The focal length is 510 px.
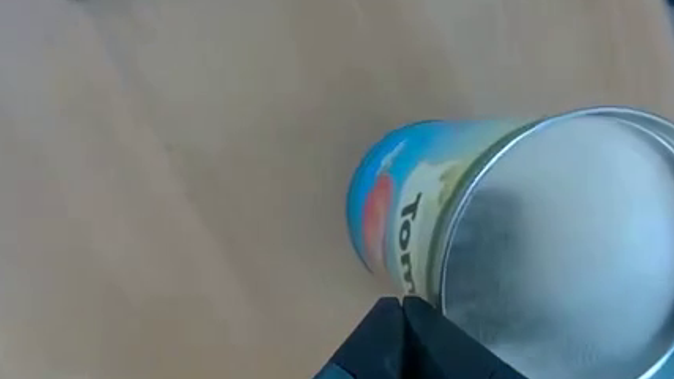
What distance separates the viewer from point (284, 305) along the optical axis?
0.346 metres

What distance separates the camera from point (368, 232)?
167 millimetres

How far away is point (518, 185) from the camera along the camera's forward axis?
130 millimetres

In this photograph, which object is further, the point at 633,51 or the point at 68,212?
the point at 68,212

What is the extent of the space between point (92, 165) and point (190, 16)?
18.0 centimetres

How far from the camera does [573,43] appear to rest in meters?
0.200

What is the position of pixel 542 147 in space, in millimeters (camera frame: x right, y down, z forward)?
(52, -10, 129)

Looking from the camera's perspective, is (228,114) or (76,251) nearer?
(228,114)

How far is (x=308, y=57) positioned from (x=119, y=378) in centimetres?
26.5

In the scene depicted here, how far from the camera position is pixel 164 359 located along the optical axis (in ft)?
1.107

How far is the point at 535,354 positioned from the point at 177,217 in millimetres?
253

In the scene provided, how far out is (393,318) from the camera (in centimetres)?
9.0

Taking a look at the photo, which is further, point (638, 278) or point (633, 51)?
point (633, 51)

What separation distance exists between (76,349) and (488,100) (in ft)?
0.976

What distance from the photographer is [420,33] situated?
0.624 feet

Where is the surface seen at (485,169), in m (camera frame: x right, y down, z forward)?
(0.034, -0.004, 0.117)

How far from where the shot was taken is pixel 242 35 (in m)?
0.181
